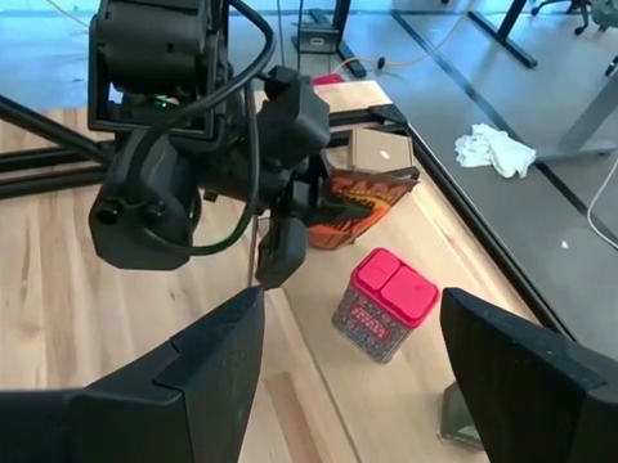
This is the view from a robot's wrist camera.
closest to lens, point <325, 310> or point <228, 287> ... point <325, 310>
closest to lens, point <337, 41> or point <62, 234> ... point <62, 234>
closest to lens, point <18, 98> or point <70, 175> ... point <70, 175>
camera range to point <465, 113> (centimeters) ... 248
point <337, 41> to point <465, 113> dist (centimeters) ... 92
